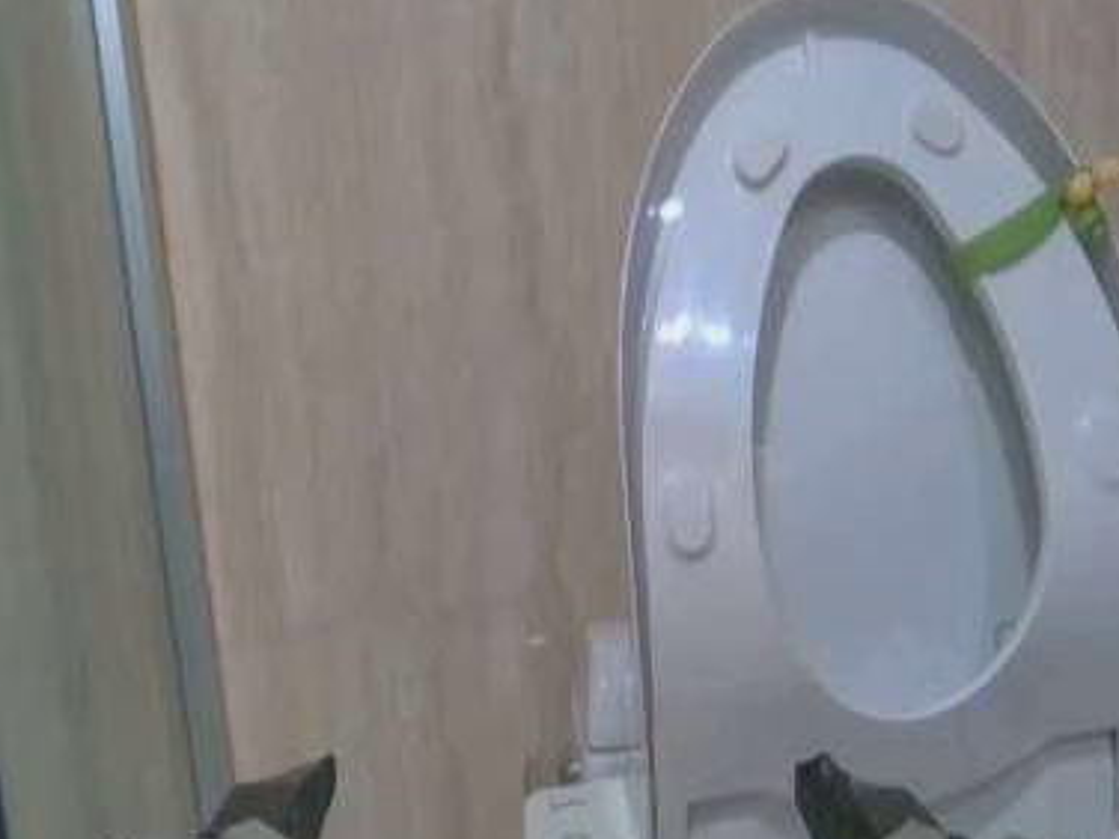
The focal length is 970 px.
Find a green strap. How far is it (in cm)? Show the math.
Location: (1028, 227)
Edges: (962, 245), (1105, 218)
Size in the image = sqrt((1105 - 962)^2 + (245 - 218)^2) = 146 px
Physical size: about 9.8 cm
Distance from the camera = focal length * physical size / size in the image = 970 * 9.8 / 146 = 65.1 cm
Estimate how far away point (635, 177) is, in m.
0.967
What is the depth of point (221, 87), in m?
0.940
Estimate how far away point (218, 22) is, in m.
0.932
